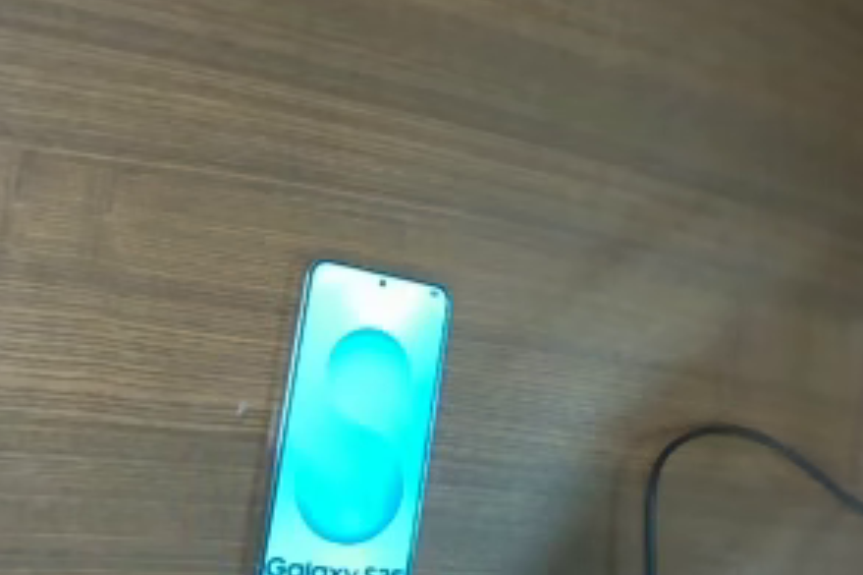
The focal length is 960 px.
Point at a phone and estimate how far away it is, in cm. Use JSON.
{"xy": [375, 316], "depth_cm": 42.5}
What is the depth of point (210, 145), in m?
0.408
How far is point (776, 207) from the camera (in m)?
0.537
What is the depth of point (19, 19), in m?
0.379
